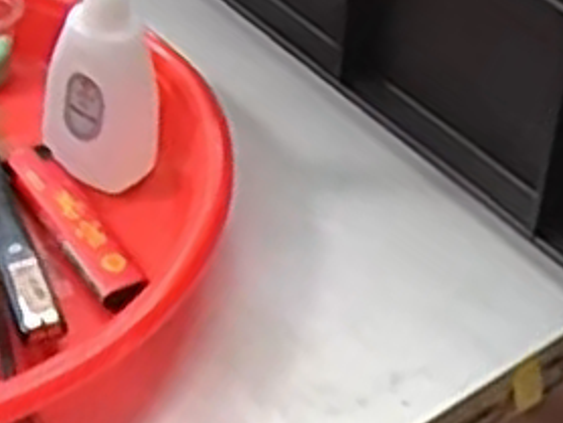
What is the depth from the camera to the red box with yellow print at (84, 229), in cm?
44.8
